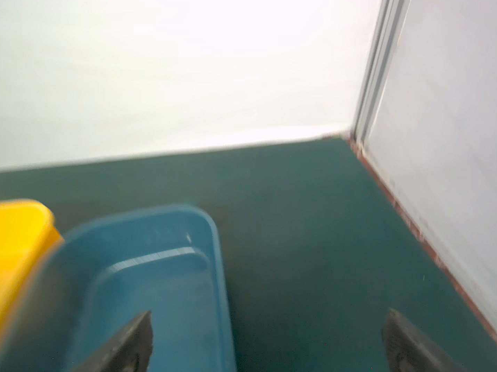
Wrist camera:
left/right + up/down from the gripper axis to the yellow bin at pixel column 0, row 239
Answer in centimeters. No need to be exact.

left 33 cm and down 9 cm

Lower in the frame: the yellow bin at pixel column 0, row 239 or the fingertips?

the fingertips

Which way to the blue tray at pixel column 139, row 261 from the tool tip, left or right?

left

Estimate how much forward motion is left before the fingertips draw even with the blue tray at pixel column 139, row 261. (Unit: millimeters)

155 mm

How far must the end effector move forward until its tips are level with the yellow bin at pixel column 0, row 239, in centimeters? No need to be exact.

17 cm

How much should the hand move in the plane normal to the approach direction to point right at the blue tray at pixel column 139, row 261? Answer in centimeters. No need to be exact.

left 15 cm and down 11 cm

